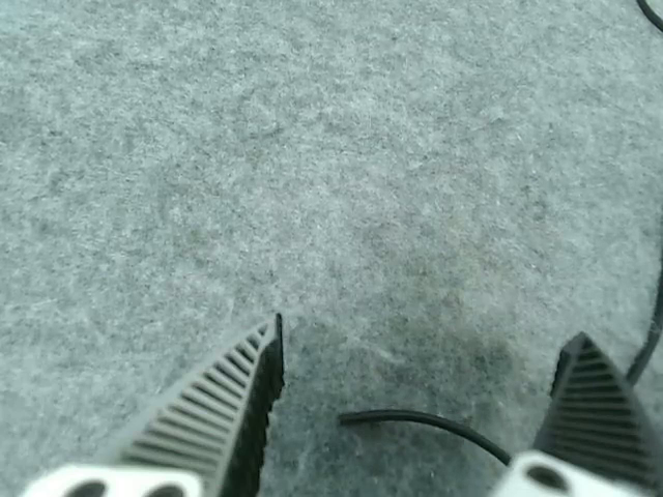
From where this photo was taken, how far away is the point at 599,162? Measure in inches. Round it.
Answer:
9 in, roughly.
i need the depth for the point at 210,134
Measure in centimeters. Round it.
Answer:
Its depth is about 18 cm.
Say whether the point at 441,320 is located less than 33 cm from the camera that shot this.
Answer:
yes
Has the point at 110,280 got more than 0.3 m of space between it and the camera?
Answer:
no
